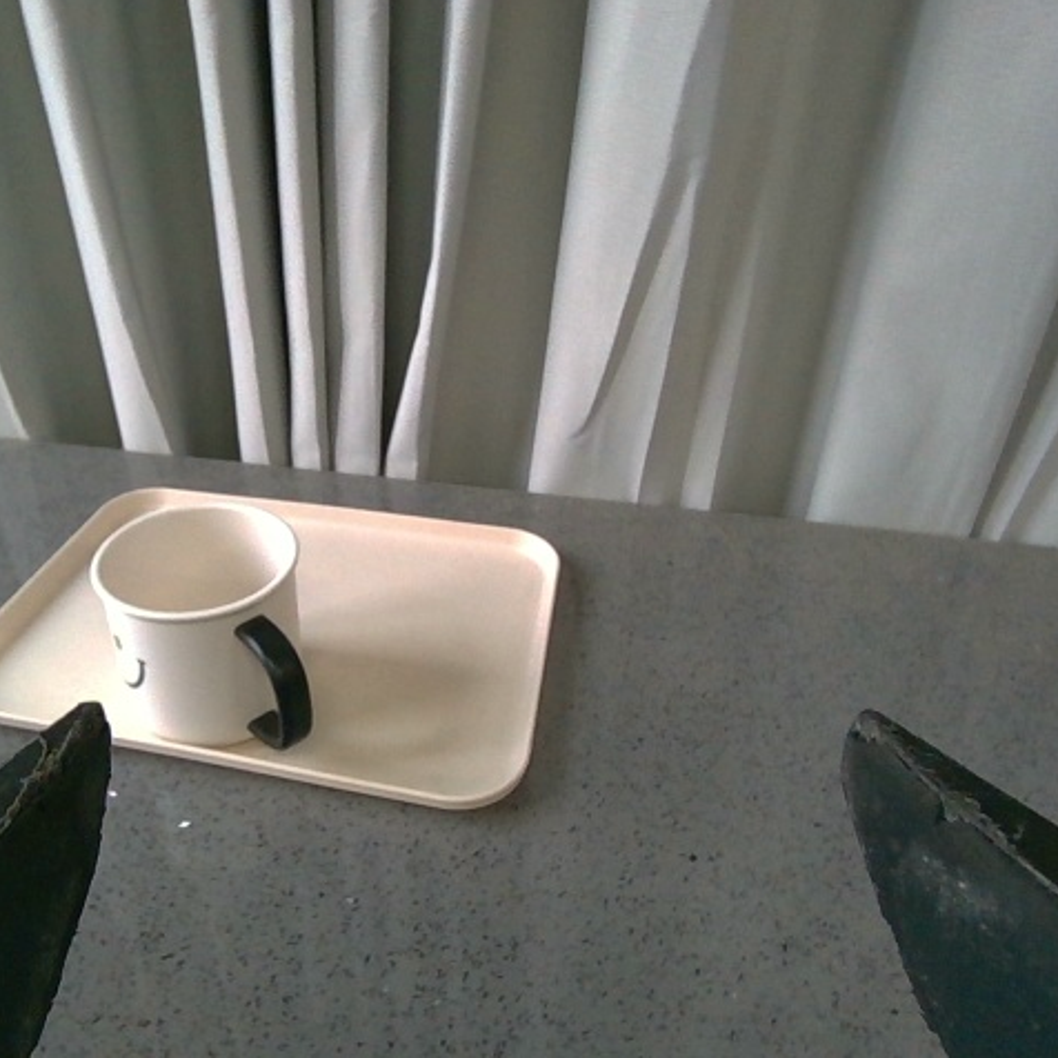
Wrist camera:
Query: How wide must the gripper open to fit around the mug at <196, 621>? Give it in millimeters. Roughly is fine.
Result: 83
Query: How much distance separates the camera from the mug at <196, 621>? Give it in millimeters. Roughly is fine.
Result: 378
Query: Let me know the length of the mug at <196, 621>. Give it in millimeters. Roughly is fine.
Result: 119
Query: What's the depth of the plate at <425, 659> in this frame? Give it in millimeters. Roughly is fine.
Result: 508
